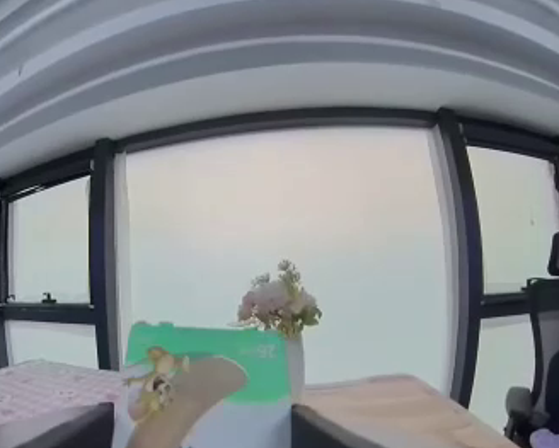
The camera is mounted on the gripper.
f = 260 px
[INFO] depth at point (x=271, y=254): 115.1 centimeters
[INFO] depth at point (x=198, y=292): 111.1 centimeters
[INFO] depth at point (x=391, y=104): 122.7 centimeters
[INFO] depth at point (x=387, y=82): 106.1 centimeters
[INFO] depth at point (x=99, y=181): 110.0 centimeters
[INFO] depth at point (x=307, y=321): 49.0 centimeters
